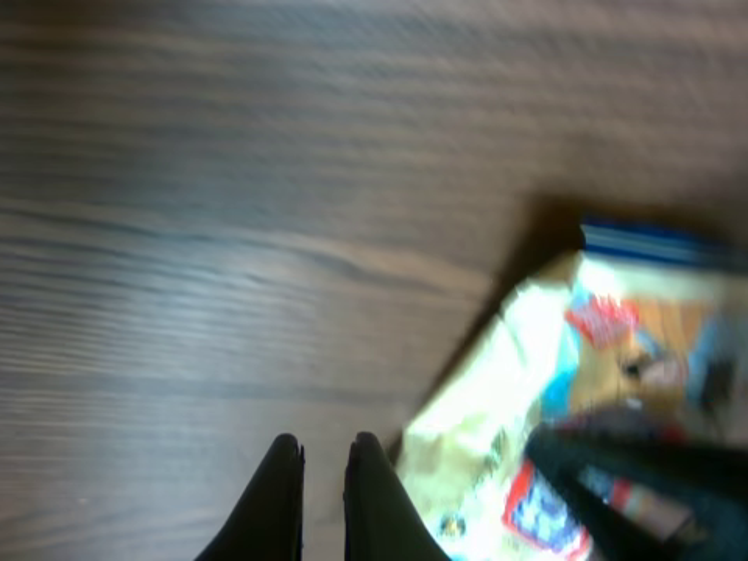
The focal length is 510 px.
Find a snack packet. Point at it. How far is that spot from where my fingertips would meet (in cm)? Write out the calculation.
Where the fingertips would meet: at (311, 461), depth ≈ 9.5 cm
Snack packet: at (645, 328), depth ≈ 20.4 cm
Forward = object depth − fingertip depth = 20.4 − 9.5 = 10.9 cm
Right of the fingertips ≈ 13.5 cm
Down from the fingertips ≈ -1.5 cm
Distance = √(forward² + right² + down²) = √(10.9² + 13.5² + (-1.5)²) = 17.4 cm
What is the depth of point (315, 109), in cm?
14.8
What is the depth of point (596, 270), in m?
0.200
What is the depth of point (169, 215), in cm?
15.9
